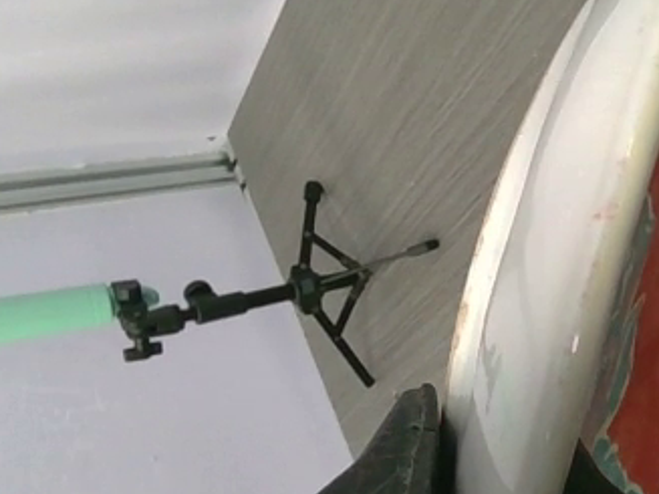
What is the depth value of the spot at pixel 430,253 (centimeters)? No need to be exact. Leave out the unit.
68
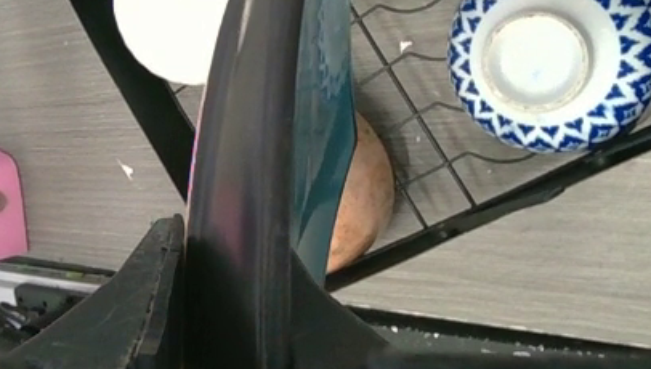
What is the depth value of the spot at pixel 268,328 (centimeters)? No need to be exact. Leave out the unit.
9
